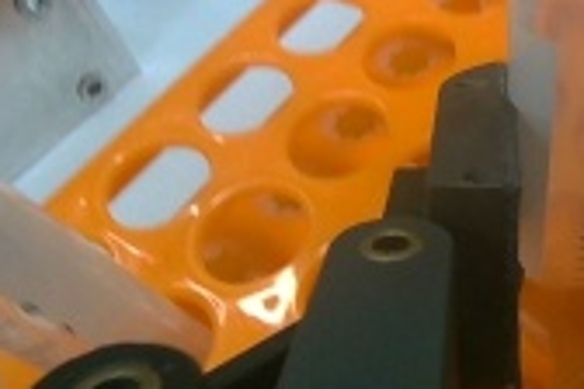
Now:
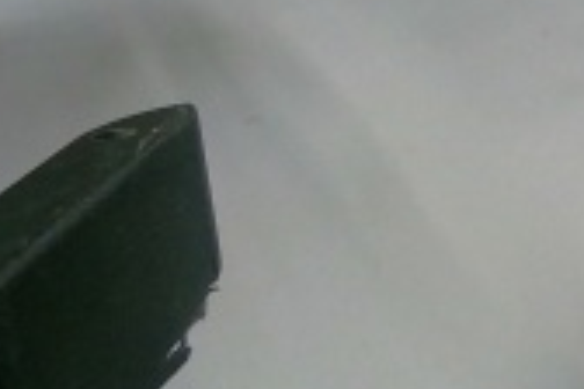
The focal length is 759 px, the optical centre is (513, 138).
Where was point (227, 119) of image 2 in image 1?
out of view
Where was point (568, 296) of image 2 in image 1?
out of view
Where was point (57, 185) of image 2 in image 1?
on the gripper
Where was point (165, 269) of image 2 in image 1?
on the gripper
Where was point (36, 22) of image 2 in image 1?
out of view
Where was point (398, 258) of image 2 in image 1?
out of view
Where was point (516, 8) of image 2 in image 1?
out of view
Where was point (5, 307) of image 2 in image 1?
on the gripper
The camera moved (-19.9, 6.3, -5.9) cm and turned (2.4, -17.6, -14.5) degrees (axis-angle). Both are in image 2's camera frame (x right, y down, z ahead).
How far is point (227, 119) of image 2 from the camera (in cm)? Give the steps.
Same point in image 1: out of view, so can't triangulate
Estimated depth ≈ 27.5 cm
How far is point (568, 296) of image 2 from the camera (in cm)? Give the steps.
Same point in image 1: out of view, so can't triangulate
Estimated depth ≈ 20.3 cm
